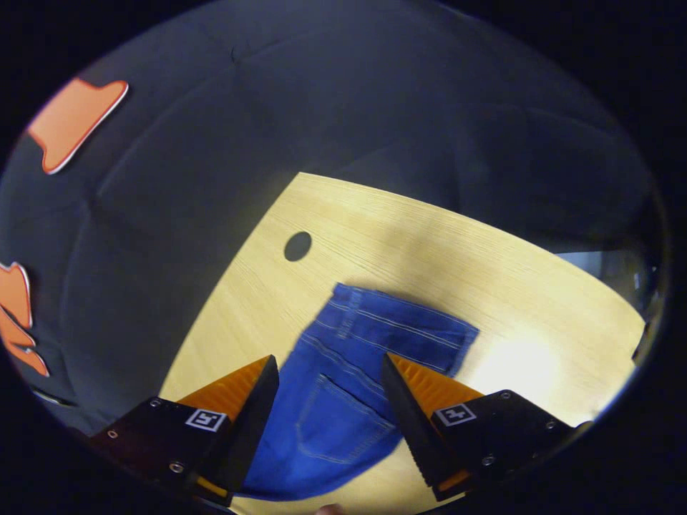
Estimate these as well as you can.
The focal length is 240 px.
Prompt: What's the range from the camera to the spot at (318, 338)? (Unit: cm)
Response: 26 cm.

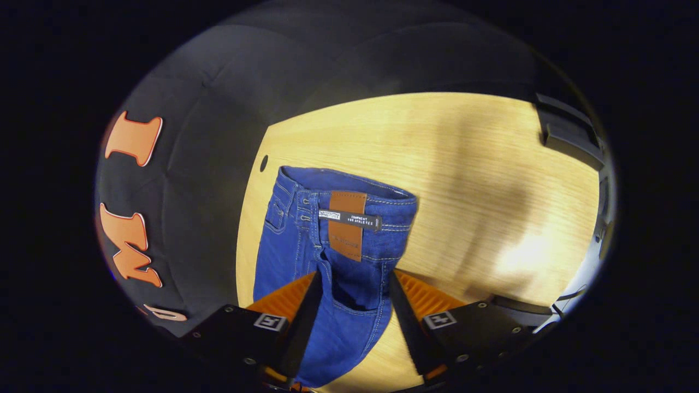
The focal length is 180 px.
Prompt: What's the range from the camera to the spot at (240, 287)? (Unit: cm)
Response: 49 cm.

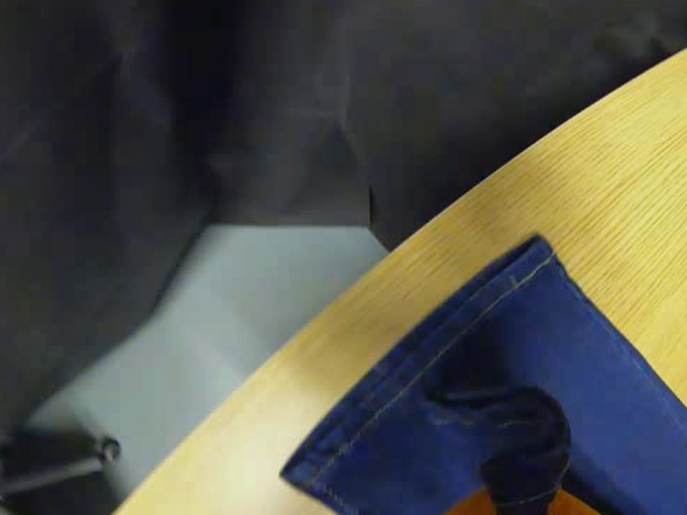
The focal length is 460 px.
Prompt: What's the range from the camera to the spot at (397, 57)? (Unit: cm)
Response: 58 cm.

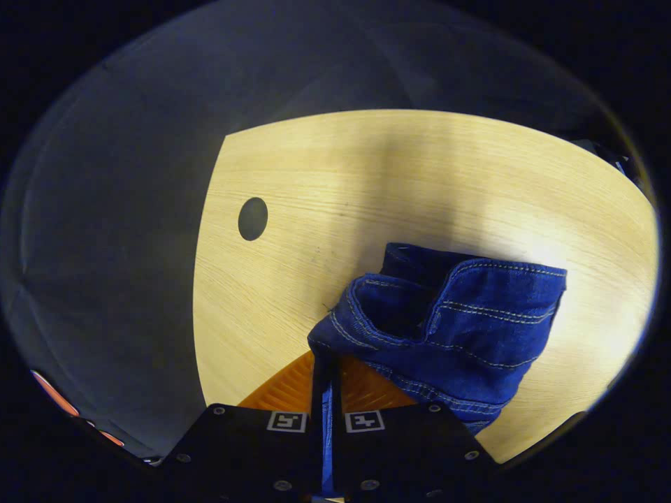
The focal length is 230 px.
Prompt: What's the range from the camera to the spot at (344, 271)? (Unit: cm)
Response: 19 cm.

